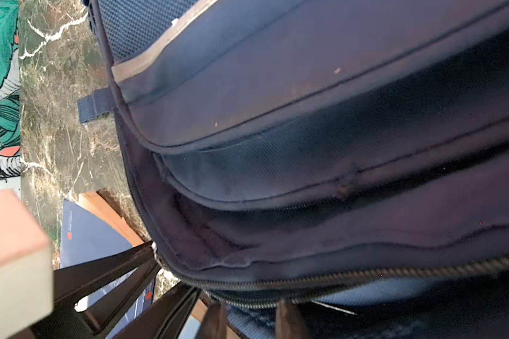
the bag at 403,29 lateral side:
right
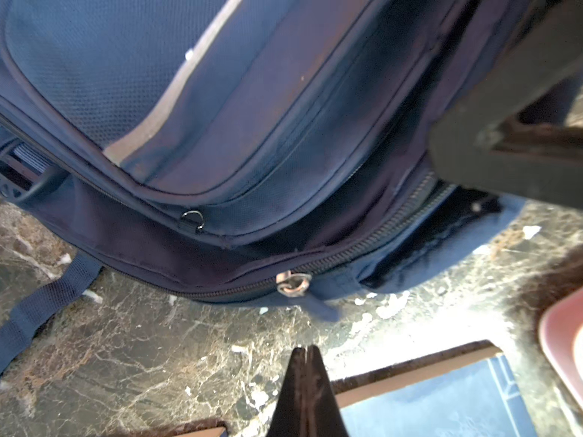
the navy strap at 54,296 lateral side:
left
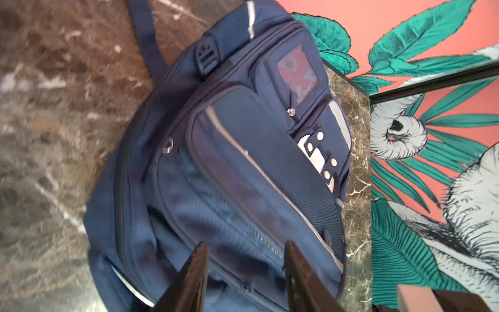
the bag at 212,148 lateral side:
left
